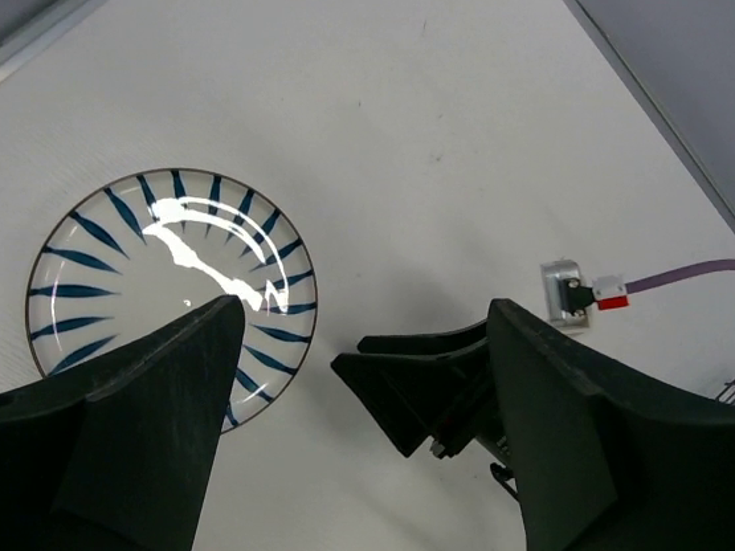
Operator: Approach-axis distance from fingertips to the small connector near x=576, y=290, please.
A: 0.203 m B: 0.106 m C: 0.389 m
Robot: B
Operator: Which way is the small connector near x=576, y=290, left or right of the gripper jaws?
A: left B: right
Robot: B
